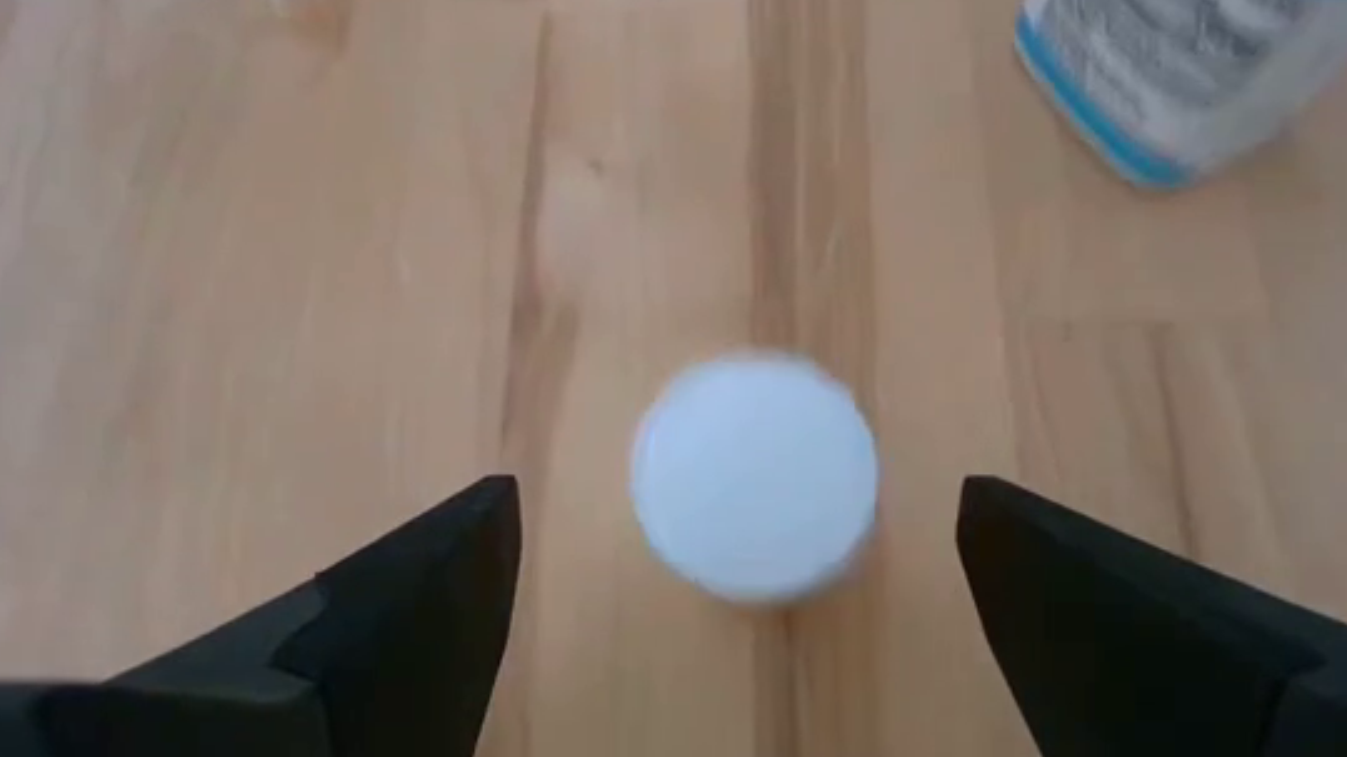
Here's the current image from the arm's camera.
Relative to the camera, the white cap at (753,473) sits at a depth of eight centimetres.
